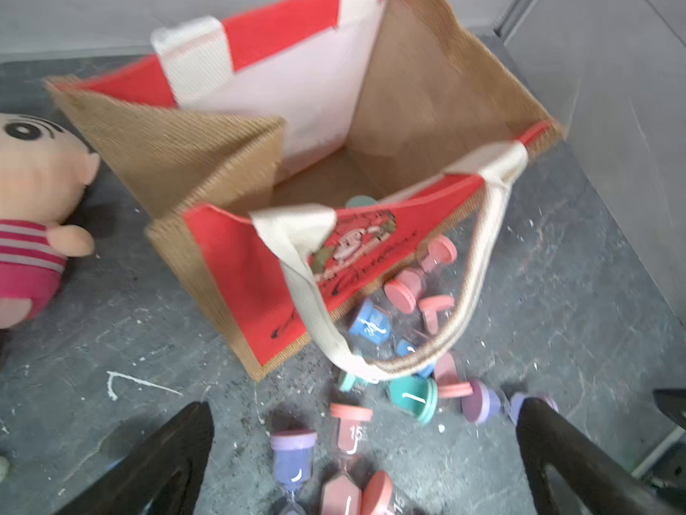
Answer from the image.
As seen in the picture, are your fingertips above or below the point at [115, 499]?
Above.
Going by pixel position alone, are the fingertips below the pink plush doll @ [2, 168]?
Yes.
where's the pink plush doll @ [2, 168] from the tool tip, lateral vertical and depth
11.6 in to the left, 0.9 in up, 7.6 in forward.
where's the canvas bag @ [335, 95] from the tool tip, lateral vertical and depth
1.1 in to the left, 2.7 in up, 11.1 in forward.
